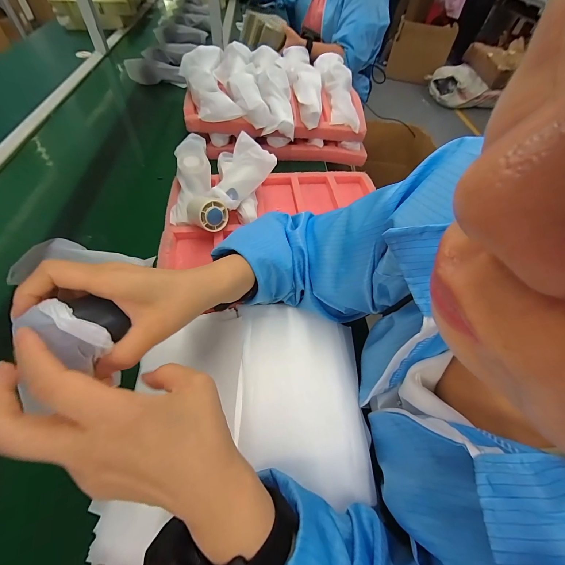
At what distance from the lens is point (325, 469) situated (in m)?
0.278

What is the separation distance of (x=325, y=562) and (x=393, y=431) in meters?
0.123

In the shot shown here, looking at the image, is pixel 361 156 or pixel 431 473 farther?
pixel 361 156

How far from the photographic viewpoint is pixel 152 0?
4.618 feet

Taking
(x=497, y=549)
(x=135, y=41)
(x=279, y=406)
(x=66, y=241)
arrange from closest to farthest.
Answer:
(x=497, y=549) → (x=279, y=406) → (x=66, y=241) → (x=135, y=41)

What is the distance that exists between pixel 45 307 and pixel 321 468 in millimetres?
280

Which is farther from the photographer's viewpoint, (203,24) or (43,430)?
(203,24)

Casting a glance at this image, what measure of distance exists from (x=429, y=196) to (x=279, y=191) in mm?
421

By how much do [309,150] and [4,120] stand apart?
893mm

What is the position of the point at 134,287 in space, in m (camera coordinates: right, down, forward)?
(-0.114, 0.004, 0.208)

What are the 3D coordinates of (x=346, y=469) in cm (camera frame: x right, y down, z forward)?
(6.6, 19.3, 27.9)

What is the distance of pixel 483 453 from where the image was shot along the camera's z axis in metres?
0.154

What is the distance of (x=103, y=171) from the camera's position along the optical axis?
647 millimetres

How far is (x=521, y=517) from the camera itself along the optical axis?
0.433ft

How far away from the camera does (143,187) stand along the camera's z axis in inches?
29.82

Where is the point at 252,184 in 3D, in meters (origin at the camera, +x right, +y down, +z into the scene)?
(-0.054, -0.176, 0.490)

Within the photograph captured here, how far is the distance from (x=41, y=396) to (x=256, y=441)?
20.7cm

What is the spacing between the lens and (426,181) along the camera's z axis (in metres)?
0.213

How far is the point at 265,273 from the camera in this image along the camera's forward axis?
1.035ft

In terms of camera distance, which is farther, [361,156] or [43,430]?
[361,156]

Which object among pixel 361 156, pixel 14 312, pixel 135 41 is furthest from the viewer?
pixel 135 41

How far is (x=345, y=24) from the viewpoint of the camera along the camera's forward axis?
97.4cm

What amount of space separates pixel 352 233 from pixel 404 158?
1.274 m
